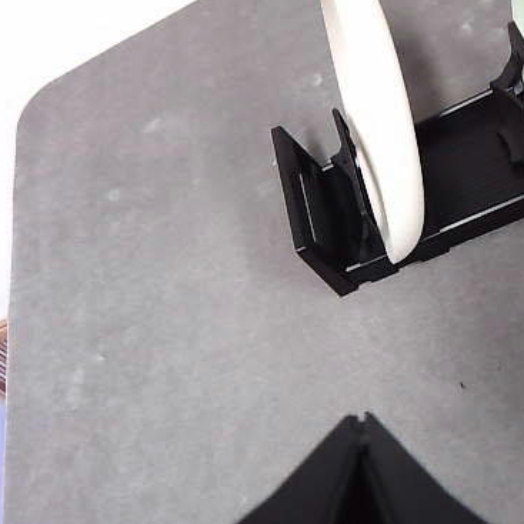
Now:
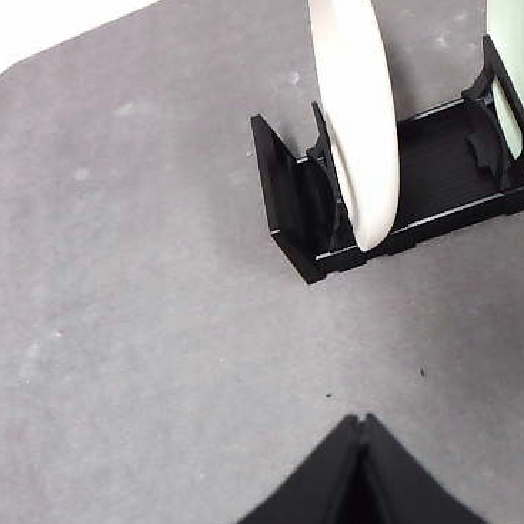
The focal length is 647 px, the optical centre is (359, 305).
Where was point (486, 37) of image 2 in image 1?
[511, 24]
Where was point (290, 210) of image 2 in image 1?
[316, 222]
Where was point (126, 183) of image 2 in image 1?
[157, 201]
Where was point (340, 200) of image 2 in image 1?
[366, 209]
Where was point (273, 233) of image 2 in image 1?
[298, 249]
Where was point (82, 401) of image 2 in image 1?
[126, 425]
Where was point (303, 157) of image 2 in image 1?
[328, 164]
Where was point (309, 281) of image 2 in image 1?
[341, 294]
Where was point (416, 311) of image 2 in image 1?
[452, 320]
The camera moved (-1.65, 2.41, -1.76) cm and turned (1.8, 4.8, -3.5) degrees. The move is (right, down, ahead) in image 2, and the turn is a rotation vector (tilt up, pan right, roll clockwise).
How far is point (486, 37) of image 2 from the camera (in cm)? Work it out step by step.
Same point in image 1: (511, 24)
Lens distortion: small
With the camera's turn undone = (511, 24) rotated by (-1.8, -4.8, 3.5) degrees = (469, 60)
Parallax in y = 60 - 37 = 23 px
Pixels from centre = 60 - 305 = -245 px
Depth = (focal length * move down - pixels from centre * move ahead) / parallax = (647 * 2.41 - (-245) * (-1.76)) / 23 = (1559.27 - 431.2) / 23 = 1128.07 / 23 = 49.0 cm
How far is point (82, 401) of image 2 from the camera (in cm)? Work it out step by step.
Same point in image 1: (126, 425)
Lens distortion: small
With the camera's turn undone = (126, 425) rotated by (-1.8, -4.8, 3.5) degrees = (53, 434)
Parallax in y = 434 - 401 = 33 px
Pixels from centre = 434 - 305 = 129 px
Depth = (focal length * move down - pixels from centre * move ahead) / parallax = (647 * 2.41 - 129 * (-1.76)) / 33 = (1559.27 - (-227.04)) / 33 = 1786.31 / 33 = 54.1 cm
